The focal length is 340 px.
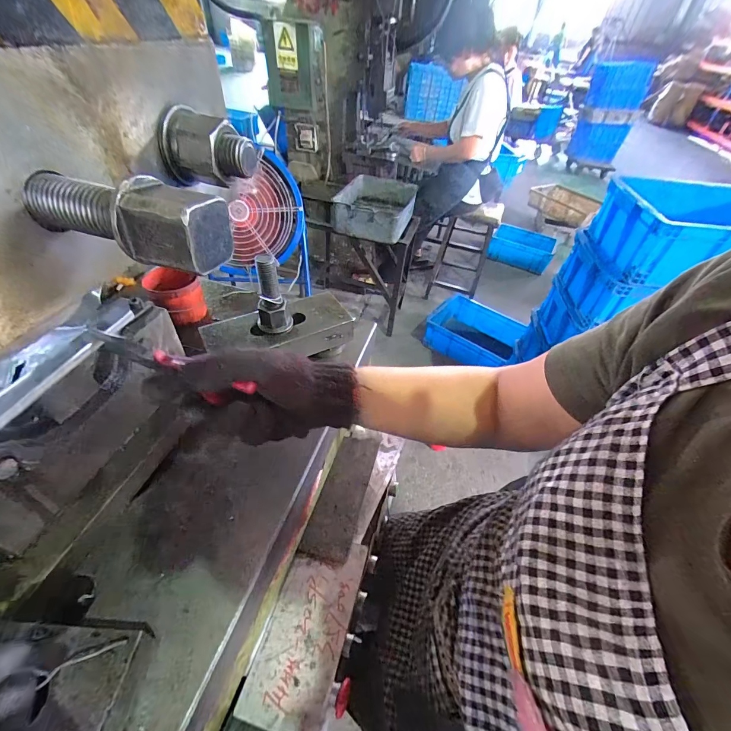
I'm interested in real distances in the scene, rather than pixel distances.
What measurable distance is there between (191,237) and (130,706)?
35.7 centimetres

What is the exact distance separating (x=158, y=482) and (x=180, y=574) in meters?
0.103

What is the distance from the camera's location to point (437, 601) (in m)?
0.358

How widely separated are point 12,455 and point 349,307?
195.5cm

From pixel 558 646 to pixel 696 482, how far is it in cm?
10.4

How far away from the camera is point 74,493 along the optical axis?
33.8cm

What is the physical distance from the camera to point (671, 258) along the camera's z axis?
871 millimetres

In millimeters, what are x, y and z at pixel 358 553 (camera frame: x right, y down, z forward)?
(-10, 263, 483)

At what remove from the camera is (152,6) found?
0.190 metres

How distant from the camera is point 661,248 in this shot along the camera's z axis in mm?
863

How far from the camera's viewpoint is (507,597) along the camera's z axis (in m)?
0.207

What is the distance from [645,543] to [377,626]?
1.696 feet

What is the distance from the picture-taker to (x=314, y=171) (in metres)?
1.978

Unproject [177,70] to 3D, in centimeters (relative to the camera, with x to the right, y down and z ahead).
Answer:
(-11.8, -18.5, 21.7)

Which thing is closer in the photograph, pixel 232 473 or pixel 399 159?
pixel 232 473

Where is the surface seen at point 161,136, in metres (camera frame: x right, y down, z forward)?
(-0.127, -0.142, 0.214)

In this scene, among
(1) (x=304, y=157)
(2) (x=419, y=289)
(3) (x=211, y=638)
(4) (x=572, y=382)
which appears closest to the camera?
(4) (x=572, y=382)

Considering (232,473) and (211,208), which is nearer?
(211,208)

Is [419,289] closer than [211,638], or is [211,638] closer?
[211,638]

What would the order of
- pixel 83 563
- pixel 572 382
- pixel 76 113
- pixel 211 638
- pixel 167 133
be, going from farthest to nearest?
pixel 83 563, pixel 211 638, pixel 572 382, pixel 167 133, pixel 76 113

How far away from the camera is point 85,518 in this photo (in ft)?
1.102

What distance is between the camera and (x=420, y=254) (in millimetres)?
2793

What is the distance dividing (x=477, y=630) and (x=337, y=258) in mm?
2156
